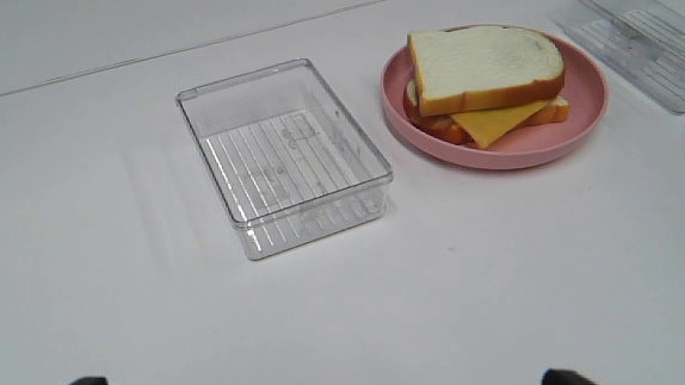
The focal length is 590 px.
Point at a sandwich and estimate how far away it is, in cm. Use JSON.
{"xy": [486, 82], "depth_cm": 52.6}
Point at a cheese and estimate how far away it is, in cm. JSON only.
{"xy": [486, 125], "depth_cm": 53.0}
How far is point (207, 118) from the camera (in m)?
0.570
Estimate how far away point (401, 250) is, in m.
0.472
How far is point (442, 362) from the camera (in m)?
0.405
